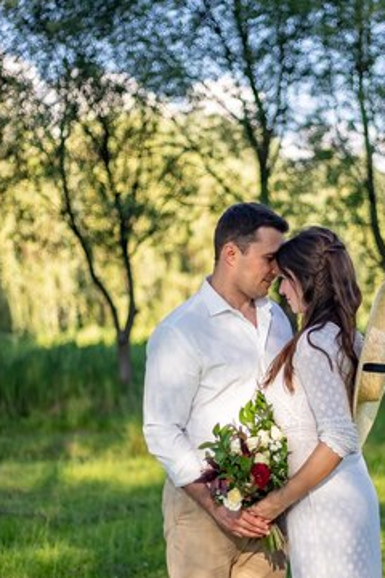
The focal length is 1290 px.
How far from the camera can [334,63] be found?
54.3 ft

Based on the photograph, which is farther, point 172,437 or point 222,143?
point 222,143

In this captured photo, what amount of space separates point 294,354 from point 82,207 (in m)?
14.8

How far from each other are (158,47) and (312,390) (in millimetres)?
13199

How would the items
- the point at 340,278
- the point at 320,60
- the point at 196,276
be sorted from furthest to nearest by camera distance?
1. the point at 196,276
2. the point at 320,60
3. the point at 340,278

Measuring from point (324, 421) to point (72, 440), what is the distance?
36.9ft

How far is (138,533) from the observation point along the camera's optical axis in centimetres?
971

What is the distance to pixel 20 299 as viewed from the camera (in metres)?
27.2

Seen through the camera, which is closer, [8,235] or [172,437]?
[172,437]

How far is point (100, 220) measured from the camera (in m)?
18.7

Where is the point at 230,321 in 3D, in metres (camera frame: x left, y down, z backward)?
(-0.14, 0.13, -4.93)

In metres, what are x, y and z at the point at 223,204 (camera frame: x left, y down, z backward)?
(-0.43, -1.15, -17.72)

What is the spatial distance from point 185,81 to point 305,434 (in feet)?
41.9

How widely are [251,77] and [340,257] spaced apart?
12.6 metres

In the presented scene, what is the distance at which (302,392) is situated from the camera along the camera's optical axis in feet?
14.9

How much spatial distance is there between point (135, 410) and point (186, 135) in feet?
12.3

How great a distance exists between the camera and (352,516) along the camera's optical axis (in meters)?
4.48

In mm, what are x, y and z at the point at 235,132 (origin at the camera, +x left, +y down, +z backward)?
(-571, -2095, -17376)

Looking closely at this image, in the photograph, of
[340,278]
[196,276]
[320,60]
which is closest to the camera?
[340,278]

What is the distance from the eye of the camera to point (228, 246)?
487cm

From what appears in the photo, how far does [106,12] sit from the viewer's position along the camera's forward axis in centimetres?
1734

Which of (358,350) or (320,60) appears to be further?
(320,60)

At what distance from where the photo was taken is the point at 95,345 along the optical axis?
19.6 m
